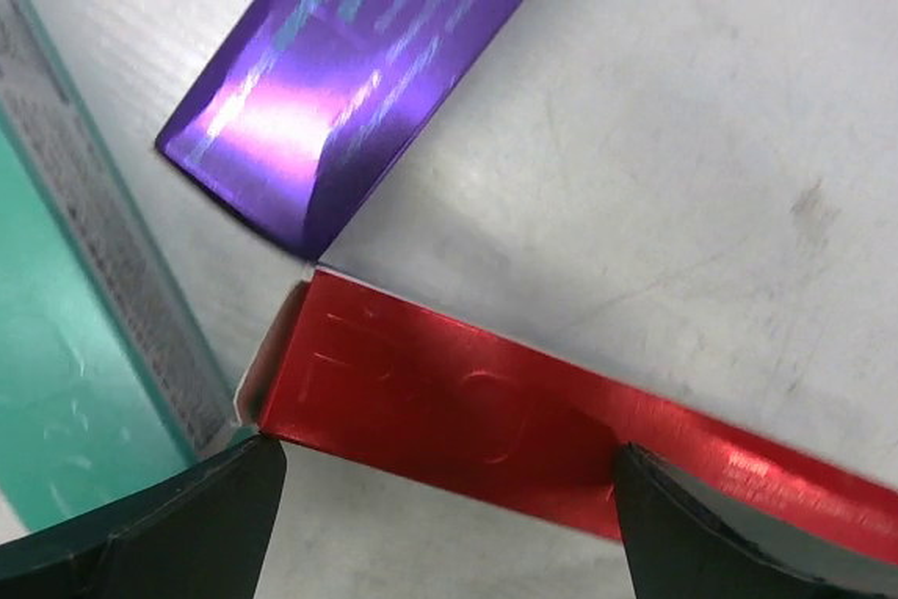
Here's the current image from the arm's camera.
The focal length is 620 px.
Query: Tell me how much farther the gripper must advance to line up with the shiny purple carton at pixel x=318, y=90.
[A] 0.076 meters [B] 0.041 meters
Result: B
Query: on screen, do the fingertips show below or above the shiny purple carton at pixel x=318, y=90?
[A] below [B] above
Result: A
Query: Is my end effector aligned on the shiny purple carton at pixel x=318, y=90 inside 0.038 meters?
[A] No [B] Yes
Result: A
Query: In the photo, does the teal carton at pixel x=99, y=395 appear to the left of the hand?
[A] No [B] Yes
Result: B
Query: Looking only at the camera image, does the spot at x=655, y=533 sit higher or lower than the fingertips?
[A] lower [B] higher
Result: A
